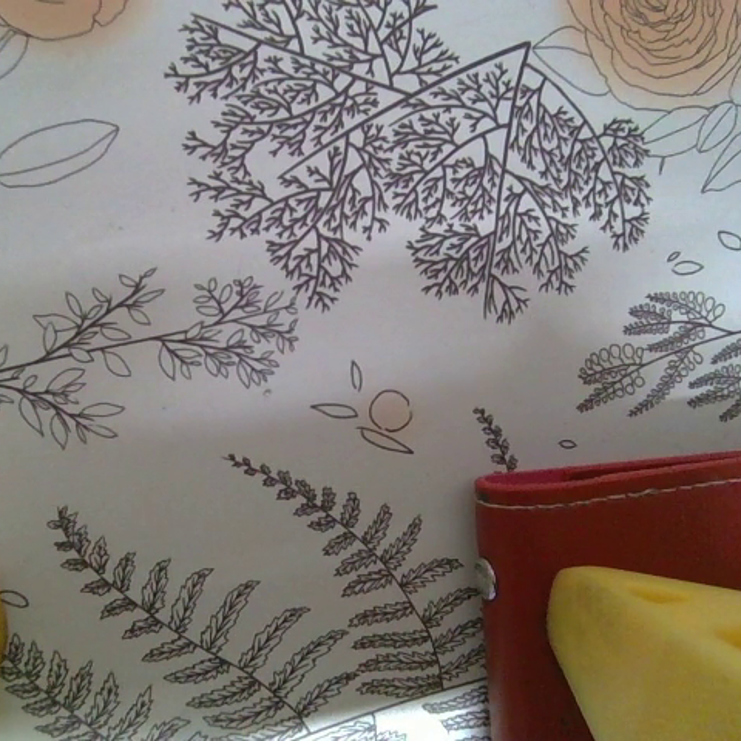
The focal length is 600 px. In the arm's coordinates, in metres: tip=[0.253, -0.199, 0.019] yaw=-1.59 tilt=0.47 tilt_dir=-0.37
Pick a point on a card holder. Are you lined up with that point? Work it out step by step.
Card holder: at (689, 517)
Going straight down, the gripper lands at: (288, 576)
Error right in the image ~ 0.063 m
Error up in the image ~ 0.010 m
Image right, in the arm's axes = (cos(yaw), sin(yaw)) = (cos(-1.59), sin(-1.59)) = (-0.019, -1.000)
Image up, in the arm's axes = (-sin(yaw), cos(yaw)) = (1.000, -0.019)
Move = error right * image right + error up * image up = 0.063 * (-0.019, -1.000) + 0.010 * (1.000, -0.019) = (0.009, -0.063) m
New position = tip + move = (0.253, -0.199) + (0.009, -0.063) = (0.262, -0.262) m
Distance to move = sqrt(0.009**2 + (-0.063)**2) = 0.064 m
Lined up (within 0.02 m)? 0.064 >= 0.02, so no
